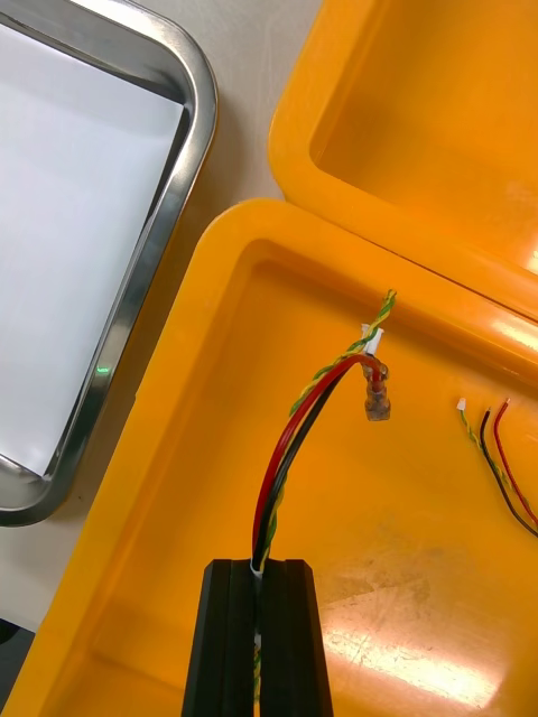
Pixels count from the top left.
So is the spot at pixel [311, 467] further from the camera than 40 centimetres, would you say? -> no
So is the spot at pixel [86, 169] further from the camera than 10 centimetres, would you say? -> yes
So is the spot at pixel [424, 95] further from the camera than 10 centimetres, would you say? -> yes
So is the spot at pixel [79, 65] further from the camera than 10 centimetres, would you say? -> yes
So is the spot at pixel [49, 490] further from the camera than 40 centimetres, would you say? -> no
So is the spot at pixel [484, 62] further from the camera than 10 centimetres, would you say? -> yes
